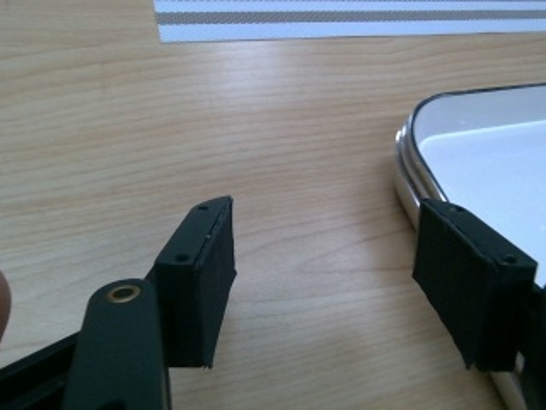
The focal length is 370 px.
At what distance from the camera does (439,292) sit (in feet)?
0.285

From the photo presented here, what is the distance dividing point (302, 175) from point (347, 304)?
5.7 cm

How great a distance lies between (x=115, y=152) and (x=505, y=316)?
0.467 ft

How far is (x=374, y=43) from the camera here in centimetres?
21.6

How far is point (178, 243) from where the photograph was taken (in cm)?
7.8

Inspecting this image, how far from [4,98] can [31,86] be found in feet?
0.037

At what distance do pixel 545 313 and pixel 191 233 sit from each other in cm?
6.9

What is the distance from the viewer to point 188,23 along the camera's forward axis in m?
0.201

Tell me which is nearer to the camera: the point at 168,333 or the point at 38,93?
the point at 168,333

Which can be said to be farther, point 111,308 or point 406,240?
point 406,240

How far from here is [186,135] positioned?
6.32 inches

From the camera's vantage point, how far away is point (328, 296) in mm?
131

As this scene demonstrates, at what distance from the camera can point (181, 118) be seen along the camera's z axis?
165 millimetres

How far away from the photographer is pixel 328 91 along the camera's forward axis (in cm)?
18.8

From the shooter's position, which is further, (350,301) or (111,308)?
(350,301)

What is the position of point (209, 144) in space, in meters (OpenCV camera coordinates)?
(-0.027, -0.026, 0.160)

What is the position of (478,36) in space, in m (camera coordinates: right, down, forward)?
(0.137, -0.112, 0.238)

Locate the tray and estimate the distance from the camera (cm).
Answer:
[528,161], 17.1 cm
